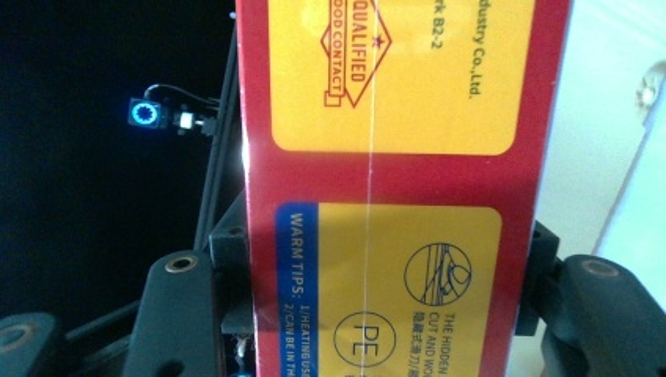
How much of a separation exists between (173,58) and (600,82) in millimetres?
961

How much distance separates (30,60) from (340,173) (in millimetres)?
1043

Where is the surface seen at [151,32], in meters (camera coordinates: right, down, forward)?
(-0.471, -0.412, 0.885)

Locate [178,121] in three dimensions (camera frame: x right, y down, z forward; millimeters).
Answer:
(-432, -191, 958)

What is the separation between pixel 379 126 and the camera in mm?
65

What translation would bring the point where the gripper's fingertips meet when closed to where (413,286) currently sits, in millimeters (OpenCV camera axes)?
(9, 13, -39)

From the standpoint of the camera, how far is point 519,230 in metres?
0.07

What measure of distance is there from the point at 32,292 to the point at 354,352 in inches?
44.96

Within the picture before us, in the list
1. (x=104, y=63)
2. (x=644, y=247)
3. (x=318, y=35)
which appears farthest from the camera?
(x=104, y=63)

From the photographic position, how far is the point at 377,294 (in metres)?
0.07

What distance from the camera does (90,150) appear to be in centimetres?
87.6

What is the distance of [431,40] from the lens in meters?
0.06

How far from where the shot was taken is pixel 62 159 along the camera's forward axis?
84.9cm

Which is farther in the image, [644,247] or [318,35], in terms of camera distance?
[644,247]

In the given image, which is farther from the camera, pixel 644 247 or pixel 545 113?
pixel 644 247

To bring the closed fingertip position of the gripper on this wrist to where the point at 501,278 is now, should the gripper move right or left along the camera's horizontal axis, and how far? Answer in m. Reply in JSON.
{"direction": "right", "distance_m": 0.027}

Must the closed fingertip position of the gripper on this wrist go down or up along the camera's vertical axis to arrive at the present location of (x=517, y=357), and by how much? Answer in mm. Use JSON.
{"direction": "down", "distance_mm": 132}

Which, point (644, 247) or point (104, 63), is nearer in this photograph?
point (644, 247)

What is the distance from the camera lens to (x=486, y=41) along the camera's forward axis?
0.06m

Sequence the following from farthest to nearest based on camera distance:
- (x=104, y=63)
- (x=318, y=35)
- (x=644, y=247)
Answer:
(x=104, y=63)
(x=644, y=247)
(x=318, y=35)

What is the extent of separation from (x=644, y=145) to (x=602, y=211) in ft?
0.19

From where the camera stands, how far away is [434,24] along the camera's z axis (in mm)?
59

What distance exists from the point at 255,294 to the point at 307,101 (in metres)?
0.04

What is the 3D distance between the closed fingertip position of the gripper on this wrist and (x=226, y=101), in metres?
0.93

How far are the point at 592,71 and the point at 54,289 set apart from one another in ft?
3.89

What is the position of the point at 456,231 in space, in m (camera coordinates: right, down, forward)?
(0.025, 0.009, 0.070)

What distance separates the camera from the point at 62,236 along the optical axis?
881mm
